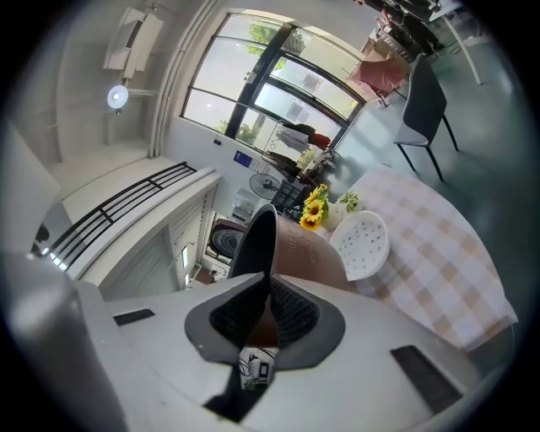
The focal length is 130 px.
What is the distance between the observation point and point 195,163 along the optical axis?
3.257 metres

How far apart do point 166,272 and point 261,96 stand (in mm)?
5607

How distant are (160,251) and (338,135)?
5144 millimetres

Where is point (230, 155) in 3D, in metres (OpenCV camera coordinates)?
(-1.033, -1.533, 3.131)

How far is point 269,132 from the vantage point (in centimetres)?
287.7

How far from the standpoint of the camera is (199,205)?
3.327m

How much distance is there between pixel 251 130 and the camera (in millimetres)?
2912

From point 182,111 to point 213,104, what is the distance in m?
1.025

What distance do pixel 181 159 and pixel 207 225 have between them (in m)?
2.399

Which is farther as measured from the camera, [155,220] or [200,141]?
[200,141]

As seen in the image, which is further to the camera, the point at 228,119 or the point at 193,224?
the point at 193,224

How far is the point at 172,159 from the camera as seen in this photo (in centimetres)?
321.3

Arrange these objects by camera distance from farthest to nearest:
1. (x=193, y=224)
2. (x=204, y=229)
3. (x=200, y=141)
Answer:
(x=204, y=229)
(x=193, y=224)
(x=200, y=141)

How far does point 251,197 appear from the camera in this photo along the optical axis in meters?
3.450

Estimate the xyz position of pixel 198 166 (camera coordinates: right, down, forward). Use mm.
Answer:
(-2061, -1364, 3308)

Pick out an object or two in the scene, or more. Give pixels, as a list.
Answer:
- steamer tray (363, 244)

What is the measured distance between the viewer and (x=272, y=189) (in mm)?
2764

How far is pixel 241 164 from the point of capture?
321.5 cm
